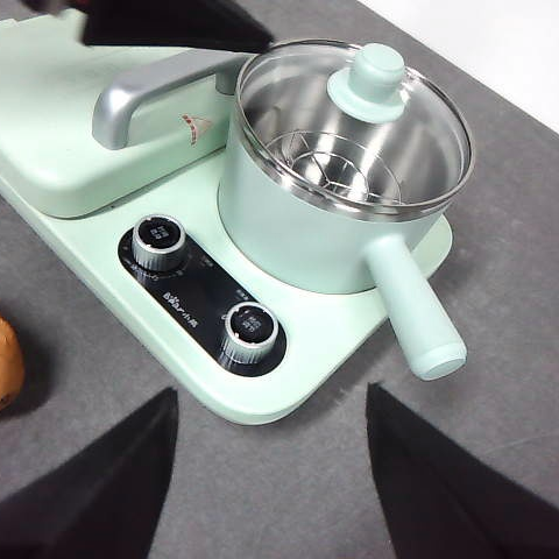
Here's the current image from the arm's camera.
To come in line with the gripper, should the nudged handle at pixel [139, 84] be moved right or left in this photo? right
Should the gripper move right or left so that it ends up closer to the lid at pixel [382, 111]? right
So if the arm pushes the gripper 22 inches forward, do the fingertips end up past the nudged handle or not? yes
